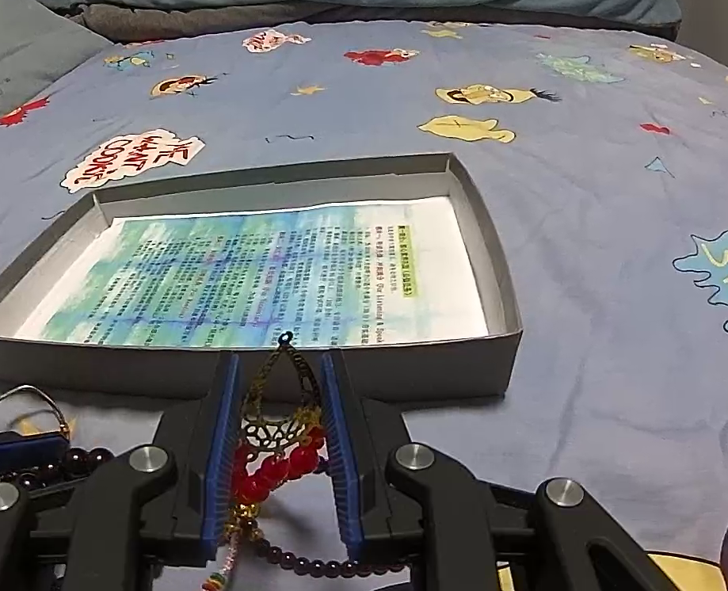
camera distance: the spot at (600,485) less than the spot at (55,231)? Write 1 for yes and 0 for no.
1
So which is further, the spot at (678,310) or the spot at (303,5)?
The spot at (303,5)
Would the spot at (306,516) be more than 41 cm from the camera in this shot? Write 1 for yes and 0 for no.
0
